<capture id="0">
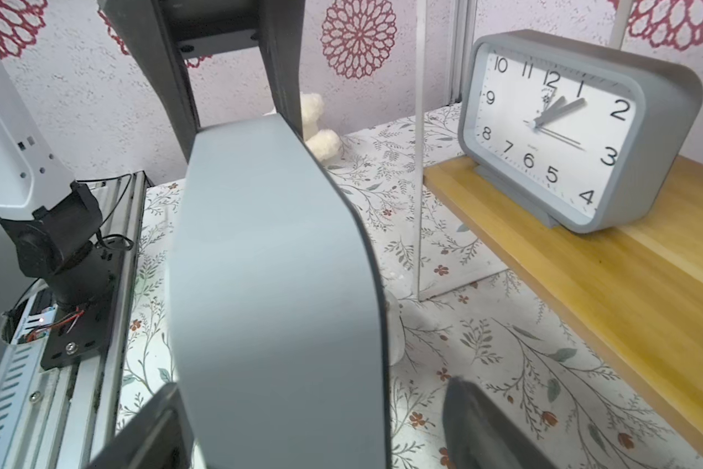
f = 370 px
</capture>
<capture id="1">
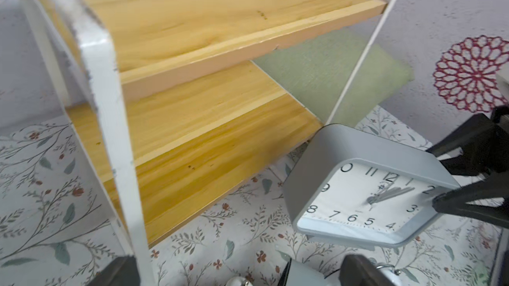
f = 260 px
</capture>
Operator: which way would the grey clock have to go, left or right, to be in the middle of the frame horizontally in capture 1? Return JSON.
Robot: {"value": "left"}
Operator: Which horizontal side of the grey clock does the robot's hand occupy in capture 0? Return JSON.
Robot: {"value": "left"}
